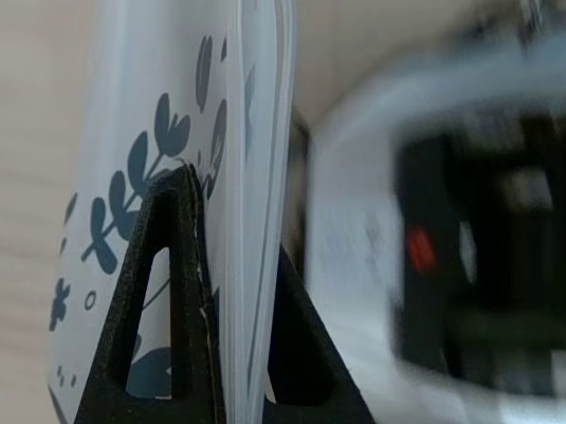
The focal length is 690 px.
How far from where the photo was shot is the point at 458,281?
0.790 meters

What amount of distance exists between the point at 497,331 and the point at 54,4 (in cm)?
63.7

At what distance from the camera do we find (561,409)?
0.724 m

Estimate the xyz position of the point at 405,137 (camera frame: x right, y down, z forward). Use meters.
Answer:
(0.130, -0.083, 0.807)

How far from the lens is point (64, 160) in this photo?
0.892ft

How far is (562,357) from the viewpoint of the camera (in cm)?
78.8

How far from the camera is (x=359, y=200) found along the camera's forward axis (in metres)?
0.799

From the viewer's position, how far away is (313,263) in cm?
79.1

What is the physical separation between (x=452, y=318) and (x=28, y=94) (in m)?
0.615

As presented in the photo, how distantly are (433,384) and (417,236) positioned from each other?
0.157 m

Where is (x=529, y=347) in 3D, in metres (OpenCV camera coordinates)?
(0.249, 0.141, 0.779)

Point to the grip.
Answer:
[183, 317]

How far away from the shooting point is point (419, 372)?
2.550 feet

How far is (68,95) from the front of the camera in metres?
0.276

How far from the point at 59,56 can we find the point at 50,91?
16mm
